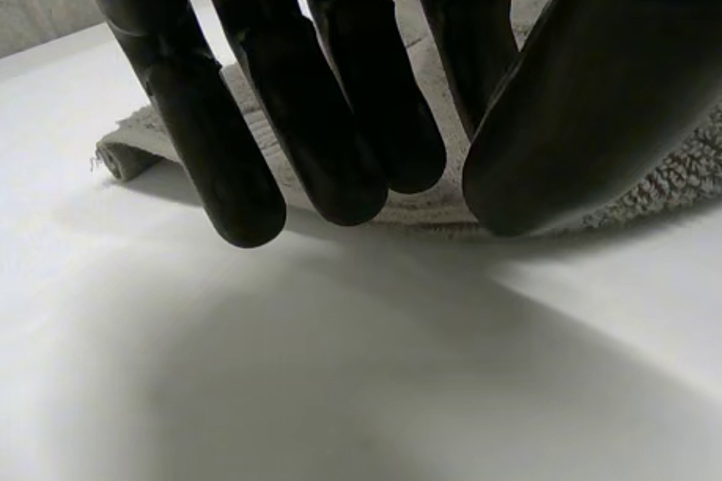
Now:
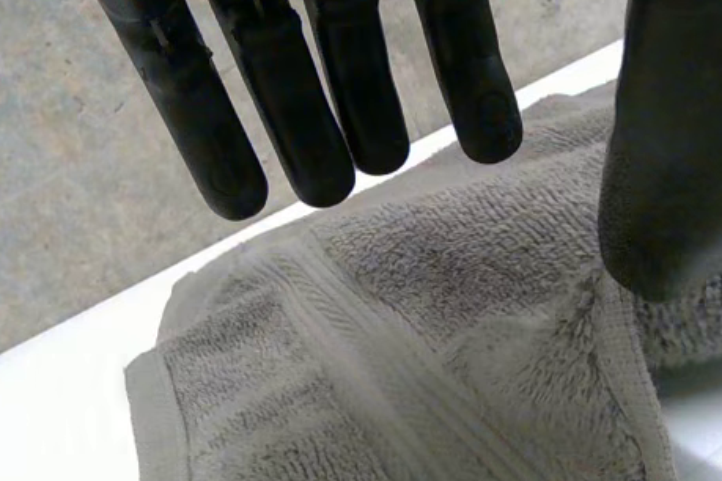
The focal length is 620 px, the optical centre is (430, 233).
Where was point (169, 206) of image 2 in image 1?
out of view
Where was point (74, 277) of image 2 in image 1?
out of view
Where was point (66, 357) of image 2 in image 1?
out of view
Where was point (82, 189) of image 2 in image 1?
out of view
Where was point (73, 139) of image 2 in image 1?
out of view
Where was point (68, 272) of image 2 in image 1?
out of view
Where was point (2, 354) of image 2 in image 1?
out of view
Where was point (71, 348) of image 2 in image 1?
out of view
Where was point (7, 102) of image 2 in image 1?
out of view
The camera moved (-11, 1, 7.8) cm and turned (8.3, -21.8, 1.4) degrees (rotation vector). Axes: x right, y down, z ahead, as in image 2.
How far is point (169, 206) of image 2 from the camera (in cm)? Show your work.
In image 1: out of view, so can't triangulate
Estimated depth ~ 58.7 cm
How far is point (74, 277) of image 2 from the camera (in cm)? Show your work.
In image 1: out of view, so can't triangulate
Estimated depth ~ 56.5 cm
